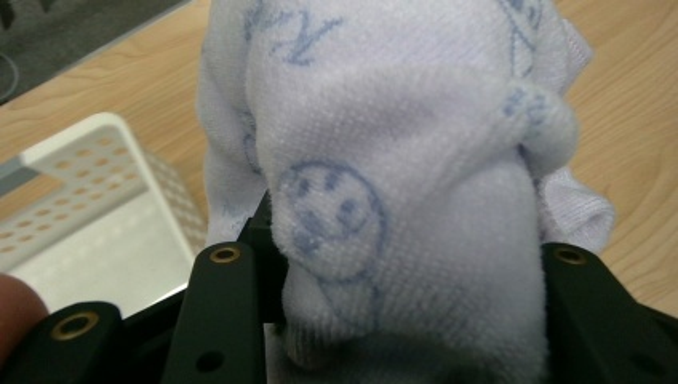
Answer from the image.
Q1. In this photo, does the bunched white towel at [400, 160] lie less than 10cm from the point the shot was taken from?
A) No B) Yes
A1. B) Yes

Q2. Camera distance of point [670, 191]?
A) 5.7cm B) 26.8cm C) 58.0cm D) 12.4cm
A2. B) 26.8cm

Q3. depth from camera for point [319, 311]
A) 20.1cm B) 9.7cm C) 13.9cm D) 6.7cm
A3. D) 6.7cm

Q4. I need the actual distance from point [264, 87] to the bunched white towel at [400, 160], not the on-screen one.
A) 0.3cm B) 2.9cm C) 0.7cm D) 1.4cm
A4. B) 2.9cm

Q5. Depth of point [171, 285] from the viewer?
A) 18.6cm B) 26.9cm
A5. B) 26.9cm

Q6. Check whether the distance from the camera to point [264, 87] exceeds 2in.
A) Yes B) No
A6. A) Yes

